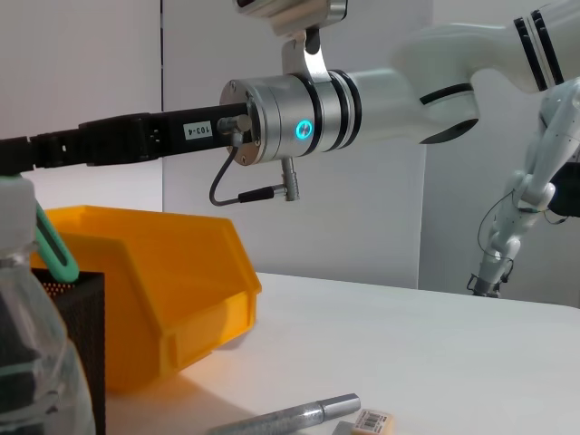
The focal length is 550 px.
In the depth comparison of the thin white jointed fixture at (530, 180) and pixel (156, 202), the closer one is pixel (156, 202).
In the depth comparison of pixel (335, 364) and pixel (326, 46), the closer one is pixel (335, 364).
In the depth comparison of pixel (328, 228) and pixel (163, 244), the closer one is pixel (163, 244).
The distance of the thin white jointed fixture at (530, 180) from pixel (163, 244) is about 148.0 centimetres.
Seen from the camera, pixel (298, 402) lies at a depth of 41.3 centimetres.
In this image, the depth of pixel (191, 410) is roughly 39.7 centimetres.
